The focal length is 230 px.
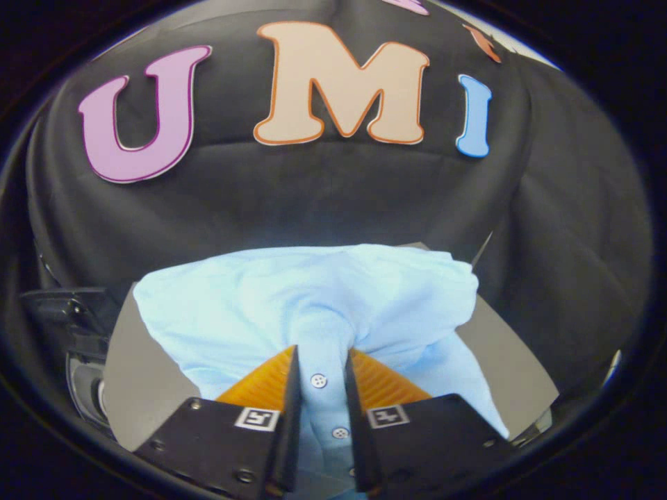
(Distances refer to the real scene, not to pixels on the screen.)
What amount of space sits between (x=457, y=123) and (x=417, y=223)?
333 millimetres

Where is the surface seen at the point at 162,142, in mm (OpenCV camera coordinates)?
(-301, -226, 274)

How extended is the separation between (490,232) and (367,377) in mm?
874

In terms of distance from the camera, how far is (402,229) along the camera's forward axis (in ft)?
1.89

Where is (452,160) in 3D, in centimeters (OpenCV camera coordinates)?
(30.4, -26.4, 48.3)

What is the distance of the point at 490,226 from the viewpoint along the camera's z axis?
2.289ft

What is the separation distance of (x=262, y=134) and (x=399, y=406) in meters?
0.42

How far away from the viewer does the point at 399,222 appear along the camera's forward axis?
0.56 m

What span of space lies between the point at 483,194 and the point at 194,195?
2.557ft

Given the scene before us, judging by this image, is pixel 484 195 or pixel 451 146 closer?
pixel 451 146

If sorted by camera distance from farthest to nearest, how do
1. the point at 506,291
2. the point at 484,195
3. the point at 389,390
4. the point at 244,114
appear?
the point at 506,291 → the point at 484,195 → the point at 244,114 → the point at 389,390

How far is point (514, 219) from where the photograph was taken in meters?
0.70

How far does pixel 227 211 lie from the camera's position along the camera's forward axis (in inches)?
16.18

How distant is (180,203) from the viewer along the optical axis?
0.37 metres

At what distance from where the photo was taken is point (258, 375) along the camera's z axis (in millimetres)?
93

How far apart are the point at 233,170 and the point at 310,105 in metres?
0.19

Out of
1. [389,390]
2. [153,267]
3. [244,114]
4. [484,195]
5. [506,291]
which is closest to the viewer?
[389,390]

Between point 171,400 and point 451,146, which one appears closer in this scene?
point 171,400

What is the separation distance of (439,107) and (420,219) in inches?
13.59

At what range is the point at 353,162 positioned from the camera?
0.42 metres

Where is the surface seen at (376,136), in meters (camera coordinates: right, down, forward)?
(0.087, -0.258, 0.393)

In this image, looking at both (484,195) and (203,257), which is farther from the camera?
(484,195)

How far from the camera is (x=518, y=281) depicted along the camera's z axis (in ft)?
2.37
